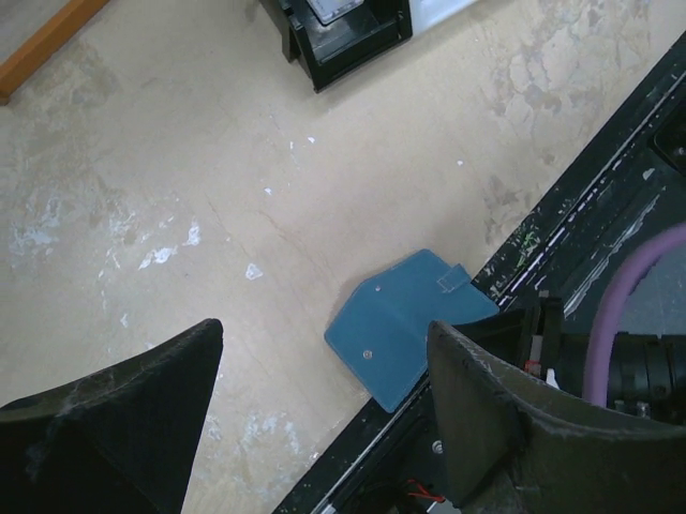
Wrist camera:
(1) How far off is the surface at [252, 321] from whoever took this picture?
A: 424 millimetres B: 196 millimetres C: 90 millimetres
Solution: A: 424 millimetres
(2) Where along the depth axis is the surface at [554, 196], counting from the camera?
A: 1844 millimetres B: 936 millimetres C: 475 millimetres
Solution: C: 475 millimetres
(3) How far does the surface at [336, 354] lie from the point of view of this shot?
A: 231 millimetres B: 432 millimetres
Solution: B: 432 millimetres
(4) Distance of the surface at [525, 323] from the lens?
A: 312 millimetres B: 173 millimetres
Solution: A: 312 millimetres
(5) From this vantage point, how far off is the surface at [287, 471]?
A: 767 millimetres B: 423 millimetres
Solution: B: 423 millimetres
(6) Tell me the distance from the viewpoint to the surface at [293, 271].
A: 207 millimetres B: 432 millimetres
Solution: B: 432 millimetres
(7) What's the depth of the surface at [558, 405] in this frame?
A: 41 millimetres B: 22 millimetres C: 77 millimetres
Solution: C: 77 millimetres
